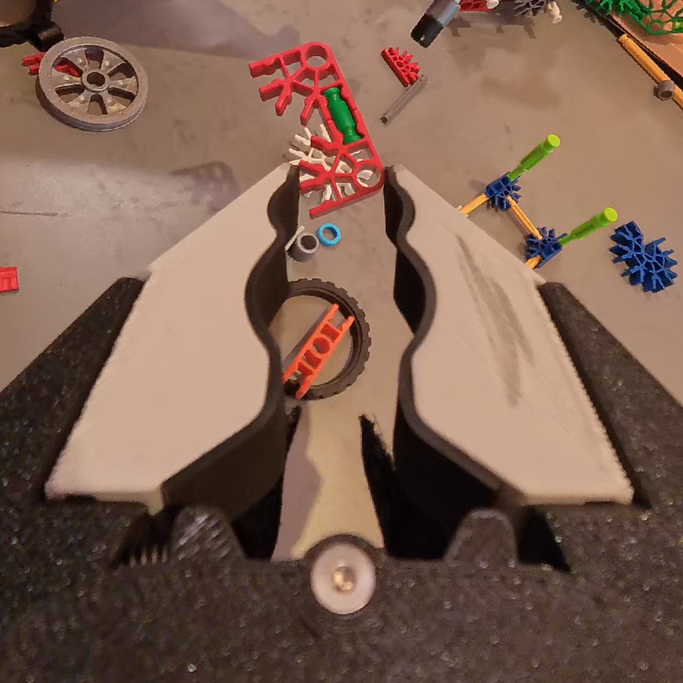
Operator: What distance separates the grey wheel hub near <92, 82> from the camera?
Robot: 19.7 cm
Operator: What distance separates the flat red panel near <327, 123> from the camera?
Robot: 14.2 cm
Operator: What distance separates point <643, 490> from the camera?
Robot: 6.8 cm
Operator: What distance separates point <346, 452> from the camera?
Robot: 20.5 cm
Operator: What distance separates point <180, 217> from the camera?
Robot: 20.2 cm
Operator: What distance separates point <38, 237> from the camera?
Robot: 18.4 cm
